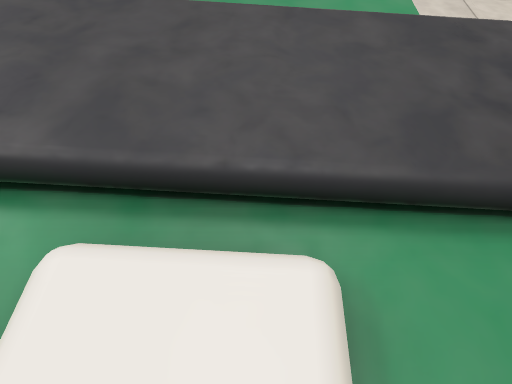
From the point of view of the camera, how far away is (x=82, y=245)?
0.160 metres

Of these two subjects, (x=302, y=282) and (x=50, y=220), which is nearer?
(x=302, y=282)

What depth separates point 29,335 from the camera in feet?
0.425

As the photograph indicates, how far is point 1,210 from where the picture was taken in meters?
0.205

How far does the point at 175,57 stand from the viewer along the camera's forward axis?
263 millimetres

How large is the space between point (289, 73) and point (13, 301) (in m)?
0.216

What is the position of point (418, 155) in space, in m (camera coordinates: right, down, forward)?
(0.096, -0.022, 0.209)

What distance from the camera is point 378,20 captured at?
31.5 cm

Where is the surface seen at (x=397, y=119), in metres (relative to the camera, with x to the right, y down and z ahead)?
(0.092, -0.047, 0.229)

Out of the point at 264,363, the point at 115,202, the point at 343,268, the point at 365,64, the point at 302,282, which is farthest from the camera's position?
the point at 365,64

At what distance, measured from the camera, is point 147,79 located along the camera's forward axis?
24.4 centimetres

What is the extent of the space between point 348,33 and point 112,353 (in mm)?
288

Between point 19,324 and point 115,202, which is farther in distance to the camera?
point 115,202

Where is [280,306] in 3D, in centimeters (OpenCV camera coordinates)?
(1.0, 4.6, 14.1)

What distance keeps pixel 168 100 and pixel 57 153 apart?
0.074 meters

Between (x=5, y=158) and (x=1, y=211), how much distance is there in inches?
1.24

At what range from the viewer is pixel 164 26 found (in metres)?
0.291

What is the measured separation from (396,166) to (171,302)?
143 millimetres

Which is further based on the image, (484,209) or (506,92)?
(506,92)

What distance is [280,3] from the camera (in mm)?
391

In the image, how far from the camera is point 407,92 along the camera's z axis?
0.814 feet

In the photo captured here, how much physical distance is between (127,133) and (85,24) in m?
0.143

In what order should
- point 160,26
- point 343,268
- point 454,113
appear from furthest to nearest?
point 160,26
point 454,113
point 343,268
